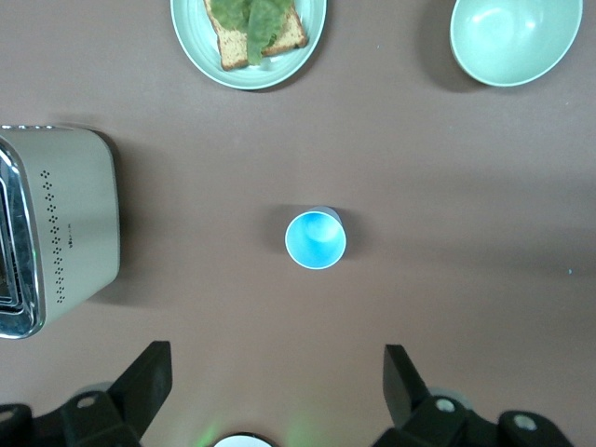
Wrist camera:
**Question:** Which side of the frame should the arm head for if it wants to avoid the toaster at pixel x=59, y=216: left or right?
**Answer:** right

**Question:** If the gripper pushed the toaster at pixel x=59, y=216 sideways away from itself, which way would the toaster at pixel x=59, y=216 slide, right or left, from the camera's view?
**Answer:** left

